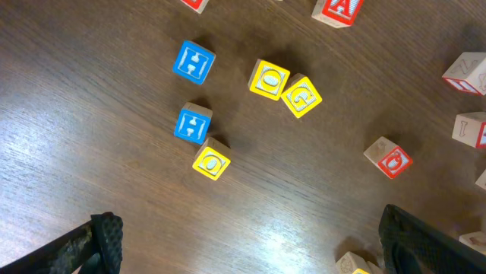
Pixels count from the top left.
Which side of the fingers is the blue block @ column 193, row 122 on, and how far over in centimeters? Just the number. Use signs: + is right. -4.9
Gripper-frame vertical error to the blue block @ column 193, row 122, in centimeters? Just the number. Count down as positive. 2.1
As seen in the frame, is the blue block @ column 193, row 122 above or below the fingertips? above
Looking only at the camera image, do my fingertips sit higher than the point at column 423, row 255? yes
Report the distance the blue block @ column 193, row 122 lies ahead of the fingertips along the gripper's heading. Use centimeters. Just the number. 15.5
